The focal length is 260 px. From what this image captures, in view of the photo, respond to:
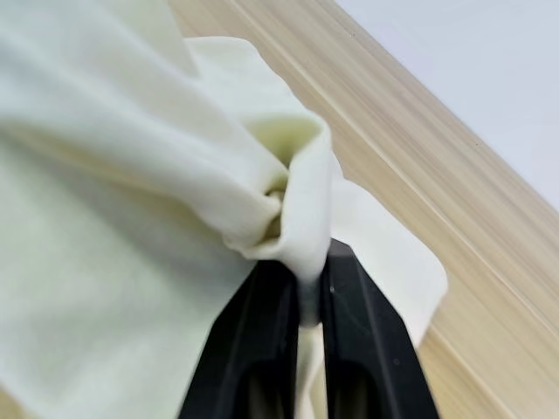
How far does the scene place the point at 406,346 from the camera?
5.7 cm

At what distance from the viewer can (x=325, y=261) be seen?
66 millimetres

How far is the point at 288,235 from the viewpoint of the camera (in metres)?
0.065

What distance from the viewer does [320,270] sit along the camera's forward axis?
0.065 m

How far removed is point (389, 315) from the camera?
6.0 centimetres
